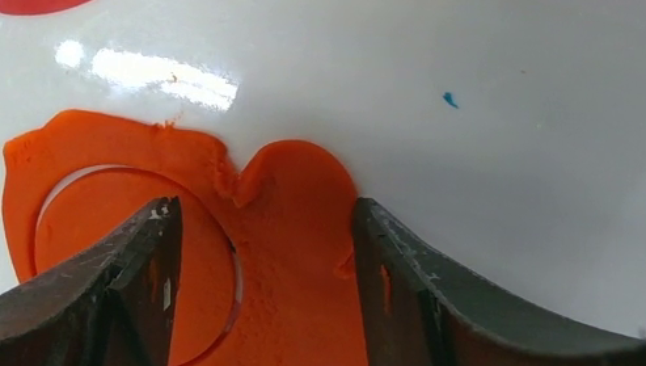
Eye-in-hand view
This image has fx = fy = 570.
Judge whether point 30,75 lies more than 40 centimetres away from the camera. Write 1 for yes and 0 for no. 0
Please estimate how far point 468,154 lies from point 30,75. 11.9 centimetres
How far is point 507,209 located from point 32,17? 13.5 centimetres
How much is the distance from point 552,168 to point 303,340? 8.3 centimetres
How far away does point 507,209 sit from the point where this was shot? 14.9 centimetres
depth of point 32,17 14.3 centimetres
